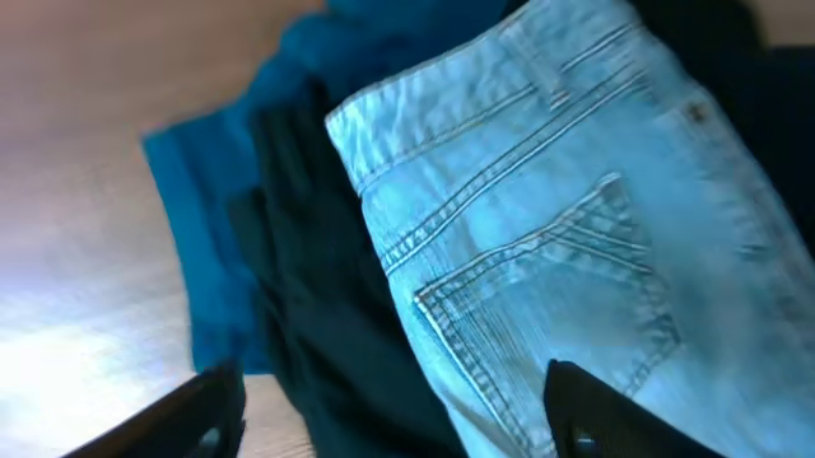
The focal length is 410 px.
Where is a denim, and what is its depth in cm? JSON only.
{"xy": [587, 239], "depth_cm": 22.5}
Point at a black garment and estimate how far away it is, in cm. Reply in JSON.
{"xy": [361, 395], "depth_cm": 22.5}
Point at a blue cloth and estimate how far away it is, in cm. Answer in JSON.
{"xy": [349, 46], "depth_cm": 25.4}
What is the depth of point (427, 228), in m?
0.209
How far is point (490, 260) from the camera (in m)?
0.216
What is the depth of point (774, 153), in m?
0.225
